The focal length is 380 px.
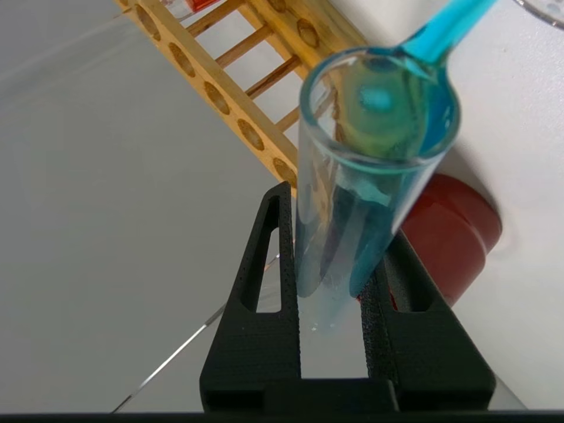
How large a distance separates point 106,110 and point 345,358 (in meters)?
0.37

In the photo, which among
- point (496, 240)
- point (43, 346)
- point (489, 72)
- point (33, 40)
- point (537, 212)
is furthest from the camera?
point (33, 40)

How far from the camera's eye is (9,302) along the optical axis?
36.0 centimetres

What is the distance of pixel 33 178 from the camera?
0.38 metres

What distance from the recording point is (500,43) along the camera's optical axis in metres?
0.16

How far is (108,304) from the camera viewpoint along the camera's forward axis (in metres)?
0.38

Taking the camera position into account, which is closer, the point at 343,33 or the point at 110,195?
the point at 343,33

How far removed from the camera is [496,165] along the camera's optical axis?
0.686 ft

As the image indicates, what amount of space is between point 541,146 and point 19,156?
437 millimetres

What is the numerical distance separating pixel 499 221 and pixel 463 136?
6.6 centimetres

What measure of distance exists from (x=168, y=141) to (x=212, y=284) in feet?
0.53

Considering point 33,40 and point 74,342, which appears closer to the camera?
point 74,342

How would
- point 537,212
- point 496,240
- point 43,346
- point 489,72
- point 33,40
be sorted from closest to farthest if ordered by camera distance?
point 489,72
point 537,212
point 496,240
point 43,346
point 33,40

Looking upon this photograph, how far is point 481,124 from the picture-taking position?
0.20 meters

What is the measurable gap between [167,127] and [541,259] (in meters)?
0.36

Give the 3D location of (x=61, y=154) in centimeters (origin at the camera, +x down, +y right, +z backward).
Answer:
(-5.8, -22.4, -38.8)

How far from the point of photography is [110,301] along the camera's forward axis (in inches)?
14.81

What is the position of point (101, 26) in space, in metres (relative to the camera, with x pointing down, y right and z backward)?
(-0.203, -0.198, -0.417)

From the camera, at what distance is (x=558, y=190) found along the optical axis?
0.19 meters

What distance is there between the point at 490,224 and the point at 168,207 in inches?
11.85

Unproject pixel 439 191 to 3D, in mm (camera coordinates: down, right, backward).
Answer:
(-13, 100, -237)

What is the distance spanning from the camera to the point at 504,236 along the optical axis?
247mm

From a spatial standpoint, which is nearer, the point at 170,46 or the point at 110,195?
the point at 170,46
